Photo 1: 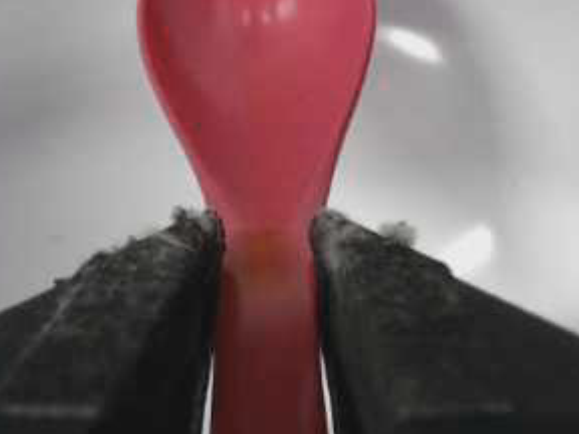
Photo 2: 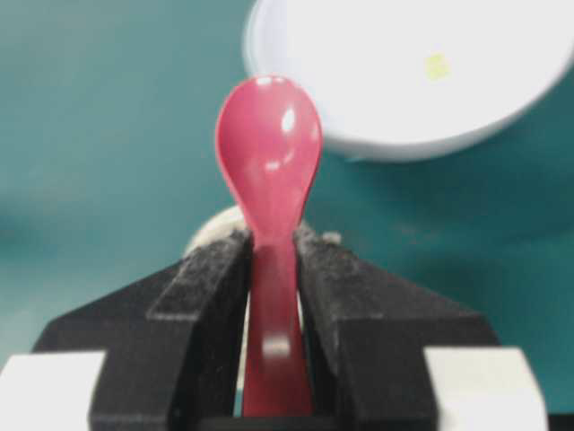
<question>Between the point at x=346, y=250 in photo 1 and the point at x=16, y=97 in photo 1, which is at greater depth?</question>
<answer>Probably the point at x=16, y=97 in photo 1.</answer>
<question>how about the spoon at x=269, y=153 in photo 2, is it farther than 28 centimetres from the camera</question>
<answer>no</answer>
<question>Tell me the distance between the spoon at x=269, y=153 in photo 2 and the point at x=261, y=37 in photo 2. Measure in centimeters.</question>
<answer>Around 10.9 centimetres, point to point.</answer>
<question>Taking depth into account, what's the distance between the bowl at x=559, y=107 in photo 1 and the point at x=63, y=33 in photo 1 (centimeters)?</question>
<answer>Around 8.9 centimetres.</answer>
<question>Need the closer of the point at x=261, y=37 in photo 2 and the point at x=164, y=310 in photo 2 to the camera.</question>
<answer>Pretty sure it's the point at x=164, y=310 in photo 2.</answer>
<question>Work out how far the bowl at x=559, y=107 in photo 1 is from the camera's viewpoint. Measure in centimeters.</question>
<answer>About 22.9 centimetres.</answer>
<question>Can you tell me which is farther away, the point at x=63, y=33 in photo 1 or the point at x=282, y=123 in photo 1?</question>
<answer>I'd go with the point at x=63, y=33 in photo 1.</answer>
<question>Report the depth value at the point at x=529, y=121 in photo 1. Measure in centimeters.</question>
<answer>Approximately 23.4 centimetres.</answer>
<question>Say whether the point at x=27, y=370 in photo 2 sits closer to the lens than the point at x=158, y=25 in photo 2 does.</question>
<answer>yes</answer>
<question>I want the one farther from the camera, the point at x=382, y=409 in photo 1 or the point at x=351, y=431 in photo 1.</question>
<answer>That's the point at x=351, y=431 in photo 1.</answer>
